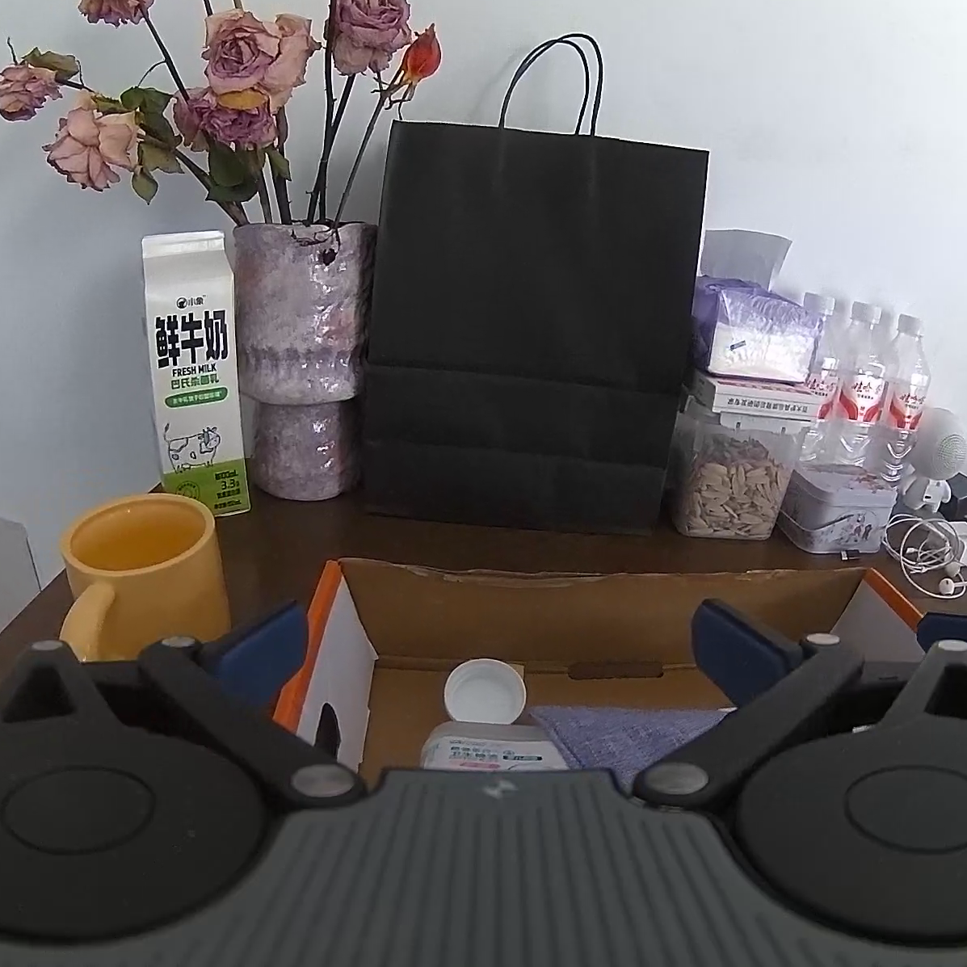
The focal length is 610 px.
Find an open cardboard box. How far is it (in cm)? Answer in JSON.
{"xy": [586, 604], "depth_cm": 31.8}
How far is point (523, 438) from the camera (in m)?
0.489
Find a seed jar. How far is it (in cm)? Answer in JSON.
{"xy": [736, 482], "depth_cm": 48.8}
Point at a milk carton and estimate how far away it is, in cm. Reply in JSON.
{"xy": [199, 369], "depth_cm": 41.8}
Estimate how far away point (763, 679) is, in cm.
9.8
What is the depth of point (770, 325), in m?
0.430
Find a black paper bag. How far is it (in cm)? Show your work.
Location: (530, 321)
Opposite edges: (376, 264), (692, 295)
Span in the image = sqrt((692 - 376)^2 + (295 - 264)^2) = 318 px
True span ≈ 24.5 cm
Distance = focal length * true span / span in the image = 610 * 24.5 / 318 = 47.0 cm
